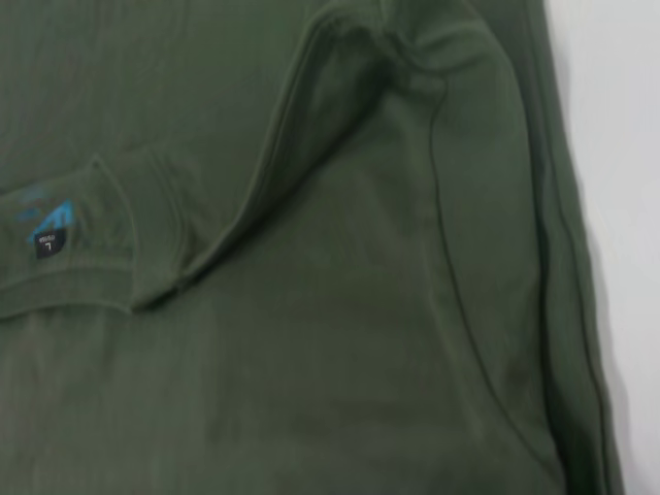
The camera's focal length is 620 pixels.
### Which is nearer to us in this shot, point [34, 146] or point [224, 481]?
Point [224, 481]

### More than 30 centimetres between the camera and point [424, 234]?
Nope

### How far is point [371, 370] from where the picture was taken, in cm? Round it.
23 centimetres

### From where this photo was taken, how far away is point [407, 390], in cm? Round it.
22 centimetres

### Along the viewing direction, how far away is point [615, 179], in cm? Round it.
22 centimetres

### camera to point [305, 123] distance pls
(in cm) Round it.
25 centimetres

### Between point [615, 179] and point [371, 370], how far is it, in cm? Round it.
11 centimetres

